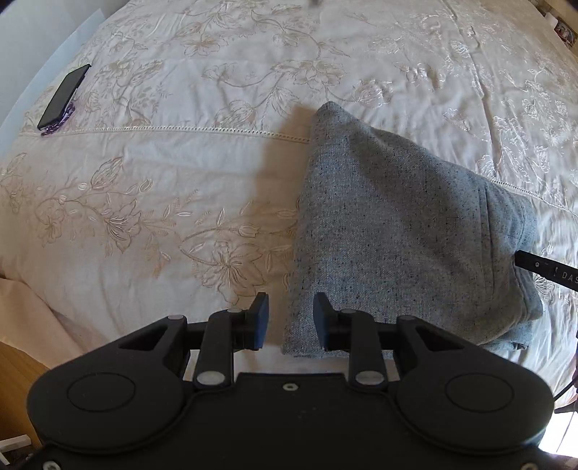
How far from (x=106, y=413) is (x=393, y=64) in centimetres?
44.9

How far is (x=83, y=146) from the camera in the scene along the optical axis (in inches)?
11.07

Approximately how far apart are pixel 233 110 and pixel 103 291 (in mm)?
254

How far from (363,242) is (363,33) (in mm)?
364

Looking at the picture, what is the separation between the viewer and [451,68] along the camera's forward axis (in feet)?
1.074

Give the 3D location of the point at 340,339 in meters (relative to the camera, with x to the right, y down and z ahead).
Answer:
(0.019, 0.040, 0.098)

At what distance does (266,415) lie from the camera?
48 mm

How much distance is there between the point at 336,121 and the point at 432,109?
163mm

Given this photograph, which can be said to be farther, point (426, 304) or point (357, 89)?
point (357, 89)

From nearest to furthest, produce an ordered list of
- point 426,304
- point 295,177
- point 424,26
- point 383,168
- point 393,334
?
point 393,334
point 426,304
point 383,168
point 295,177
point 424,26

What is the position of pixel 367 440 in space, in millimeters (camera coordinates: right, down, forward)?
(15, 41, 41)

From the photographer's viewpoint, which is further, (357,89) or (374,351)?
(357,89)

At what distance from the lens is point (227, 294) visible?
23.5 cm

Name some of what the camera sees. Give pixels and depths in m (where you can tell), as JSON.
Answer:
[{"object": "grey speckled pants", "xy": [397, 231], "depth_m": 0.210}, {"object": "cream embroidered bedspread", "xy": [163, 174], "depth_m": 0.270}, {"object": "dark phone", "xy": [64, 96]}]

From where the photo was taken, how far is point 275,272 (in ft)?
0.792

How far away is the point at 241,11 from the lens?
0.356 meters

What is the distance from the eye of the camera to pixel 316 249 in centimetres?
21.1

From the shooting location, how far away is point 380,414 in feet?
0.154
